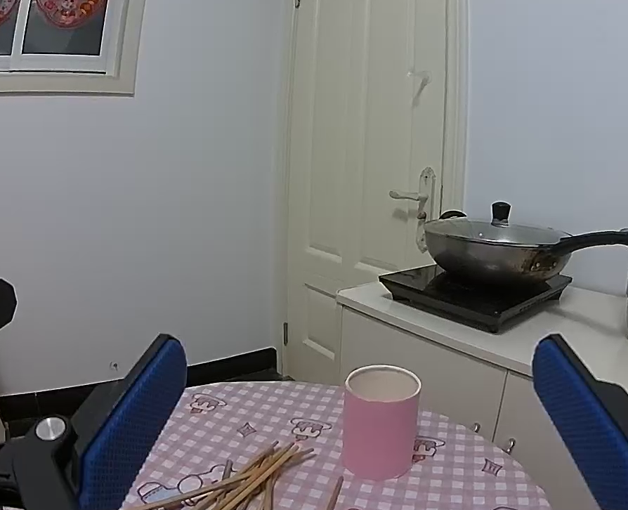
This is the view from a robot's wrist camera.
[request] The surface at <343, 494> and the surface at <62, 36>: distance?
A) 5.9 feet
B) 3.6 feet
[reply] A) 5.9 feet
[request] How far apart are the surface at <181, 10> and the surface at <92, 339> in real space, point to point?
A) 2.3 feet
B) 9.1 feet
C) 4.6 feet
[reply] C) 4.6 feet
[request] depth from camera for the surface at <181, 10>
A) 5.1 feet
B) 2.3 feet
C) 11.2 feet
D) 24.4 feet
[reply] A) 5.1 feet
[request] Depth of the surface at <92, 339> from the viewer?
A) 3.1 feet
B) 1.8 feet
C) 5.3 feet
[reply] C) 5.3 feet
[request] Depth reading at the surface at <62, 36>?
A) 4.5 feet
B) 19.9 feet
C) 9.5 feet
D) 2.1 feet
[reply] A) 4.5 feet
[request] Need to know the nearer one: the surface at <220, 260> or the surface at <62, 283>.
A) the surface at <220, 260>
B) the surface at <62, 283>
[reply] B) the surface at <62, 283>
